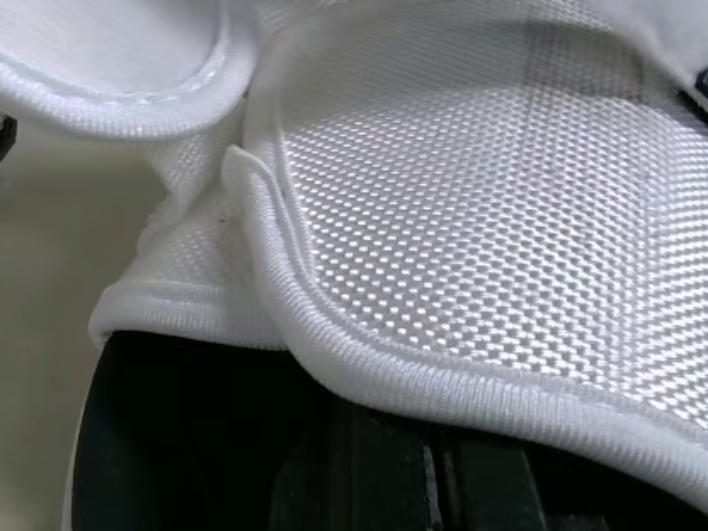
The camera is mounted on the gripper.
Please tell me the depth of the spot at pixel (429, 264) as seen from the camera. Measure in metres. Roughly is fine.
0.07 metres

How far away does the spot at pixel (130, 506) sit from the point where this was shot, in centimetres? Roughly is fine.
10 centimetres

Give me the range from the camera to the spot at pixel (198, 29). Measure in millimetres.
101 millimetres

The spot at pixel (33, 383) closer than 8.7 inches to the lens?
yes

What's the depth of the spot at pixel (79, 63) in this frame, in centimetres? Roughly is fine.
8 centimetres

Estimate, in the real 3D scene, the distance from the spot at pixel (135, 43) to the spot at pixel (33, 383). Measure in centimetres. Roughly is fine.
6 centimetres

